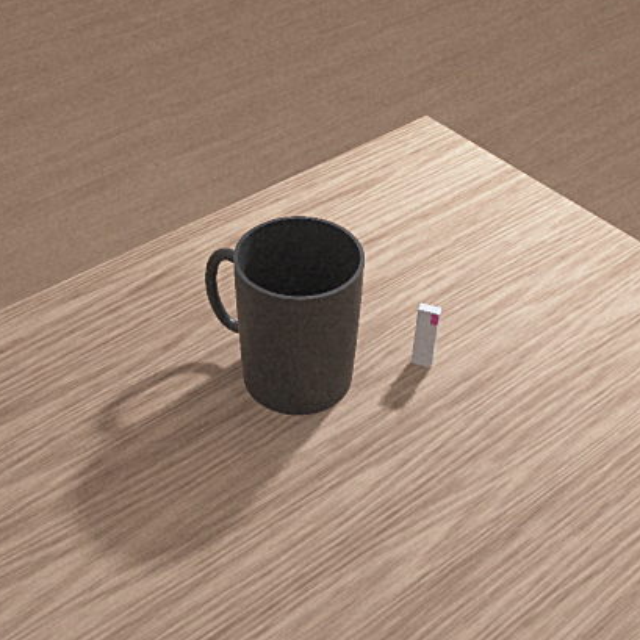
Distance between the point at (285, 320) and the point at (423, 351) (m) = 0.16
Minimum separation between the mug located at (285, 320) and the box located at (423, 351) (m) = 0.05
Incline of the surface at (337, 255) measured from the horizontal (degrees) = 89
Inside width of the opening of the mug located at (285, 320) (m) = 0.09
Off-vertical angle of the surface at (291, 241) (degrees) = 1
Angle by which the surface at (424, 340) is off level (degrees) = 90
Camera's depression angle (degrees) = 43
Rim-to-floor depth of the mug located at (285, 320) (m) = 0.13
